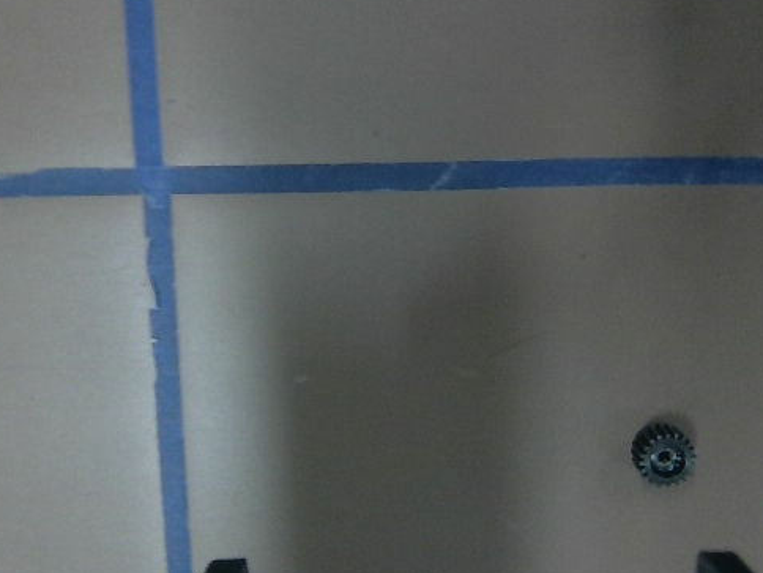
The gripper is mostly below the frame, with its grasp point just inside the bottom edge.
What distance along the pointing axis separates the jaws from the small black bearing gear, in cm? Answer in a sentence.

Counting only the direction the gripper points, the small black bearing gear is ahead of the jaw tips by 11.9cm.

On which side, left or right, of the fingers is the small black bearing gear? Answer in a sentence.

Aligning the TCP with the small black bearing gear requires a shift to the right.

